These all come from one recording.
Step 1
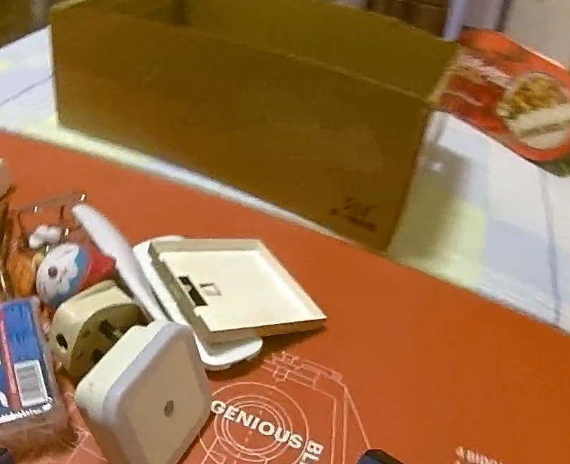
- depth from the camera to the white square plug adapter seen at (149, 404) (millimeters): 213
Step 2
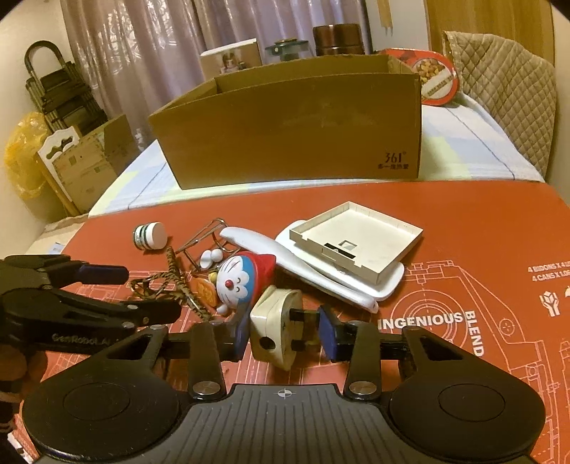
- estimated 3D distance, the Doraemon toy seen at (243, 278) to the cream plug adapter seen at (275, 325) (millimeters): 64
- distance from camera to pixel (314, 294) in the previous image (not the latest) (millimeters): 358
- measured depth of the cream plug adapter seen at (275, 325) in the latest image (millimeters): 119
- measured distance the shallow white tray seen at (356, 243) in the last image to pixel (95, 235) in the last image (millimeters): 399
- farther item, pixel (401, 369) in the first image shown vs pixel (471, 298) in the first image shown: pixel (471, 298) in the first image shown
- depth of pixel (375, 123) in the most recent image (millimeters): 248
